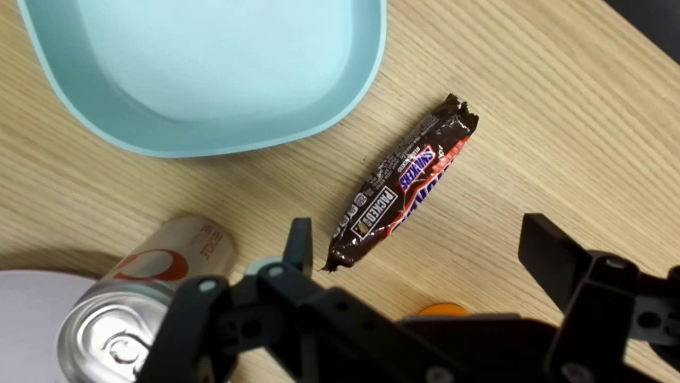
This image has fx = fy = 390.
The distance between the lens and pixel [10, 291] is 24.6 cm.
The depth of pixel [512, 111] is 26.5 cm.
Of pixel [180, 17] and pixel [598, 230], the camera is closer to pixel [180, 17].
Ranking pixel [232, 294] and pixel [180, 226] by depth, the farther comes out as pixel [180, 226].
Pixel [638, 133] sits 27.9 cm from the camera.
